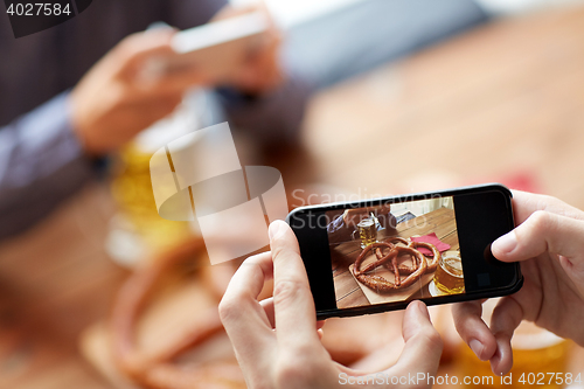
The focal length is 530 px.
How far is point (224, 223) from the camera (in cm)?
39.6
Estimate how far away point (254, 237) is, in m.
0.38
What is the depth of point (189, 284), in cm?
40.5
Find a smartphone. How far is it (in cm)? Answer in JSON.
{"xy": [405, 249], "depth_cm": 29.6}
